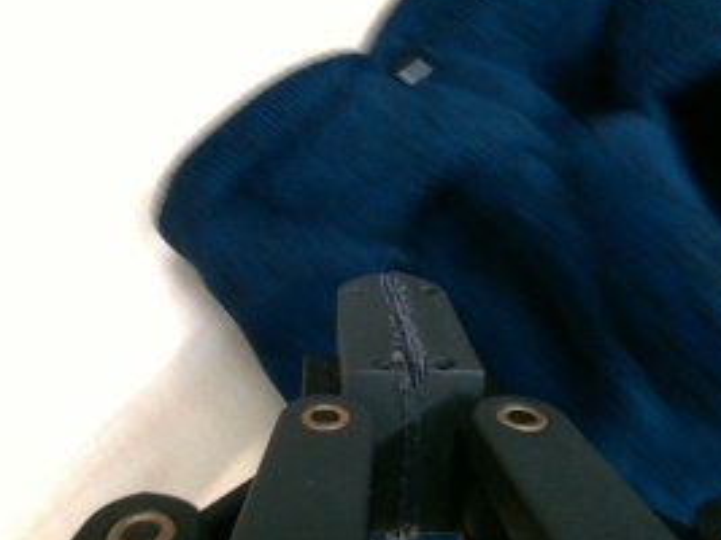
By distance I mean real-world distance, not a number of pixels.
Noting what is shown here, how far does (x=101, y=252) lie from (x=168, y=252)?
0.059ft

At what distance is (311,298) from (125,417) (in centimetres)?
6.0

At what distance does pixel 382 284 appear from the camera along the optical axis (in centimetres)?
10.1

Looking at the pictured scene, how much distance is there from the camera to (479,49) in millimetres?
188

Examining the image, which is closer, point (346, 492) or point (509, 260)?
point (346, 492)

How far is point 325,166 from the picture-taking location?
0.493 feet

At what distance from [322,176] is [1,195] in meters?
0.09

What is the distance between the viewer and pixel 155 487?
13.9cm

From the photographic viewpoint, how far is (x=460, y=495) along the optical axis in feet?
0.26

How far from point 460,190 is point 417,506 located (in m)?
0.09

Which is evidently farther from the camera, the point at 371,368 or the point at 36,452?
the point at 36,452

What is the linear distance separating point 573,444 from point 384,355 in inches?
1.04

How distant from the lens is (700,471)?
0.13 metres

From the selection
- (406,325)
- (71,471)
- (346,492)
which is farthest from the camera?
(71,471)

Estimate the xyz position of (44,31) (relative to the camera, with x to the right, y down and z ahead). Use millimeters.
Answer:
(-98, -74, 177)

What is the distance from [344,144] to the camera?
15.5cm

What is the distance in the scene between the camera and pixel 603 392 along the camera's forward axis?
0.14 m

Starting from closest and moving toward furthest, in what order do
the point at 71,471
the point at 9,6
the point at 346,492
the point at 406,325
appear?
the point at 346,492
the point at 406,325
the point at 71,471
the point at 9,6

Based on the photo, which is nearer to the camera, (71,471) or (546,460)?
(546,460)

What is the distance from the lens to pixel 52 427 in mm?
139

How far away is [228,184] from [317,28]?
0.08m

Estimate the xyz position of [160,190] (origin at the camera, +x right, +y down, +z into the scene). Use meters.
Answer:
(-0.057, -0.022, 0.163)

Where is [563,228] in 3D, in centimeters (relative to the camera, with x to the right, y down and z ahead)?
(4.5, -0.9, 13.2)
